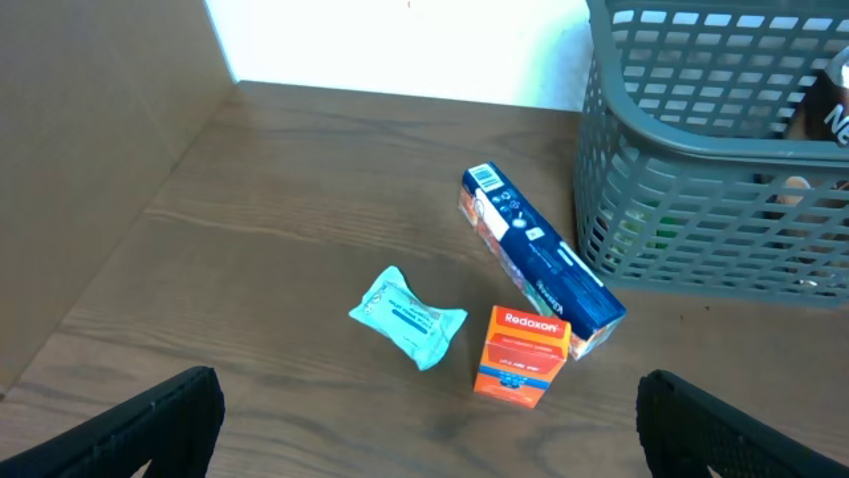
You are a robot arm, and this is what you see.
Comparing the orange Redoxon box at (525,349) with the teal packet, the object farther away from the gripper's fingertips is the teal packet.
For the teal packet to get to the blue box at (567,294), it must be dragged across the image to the right.
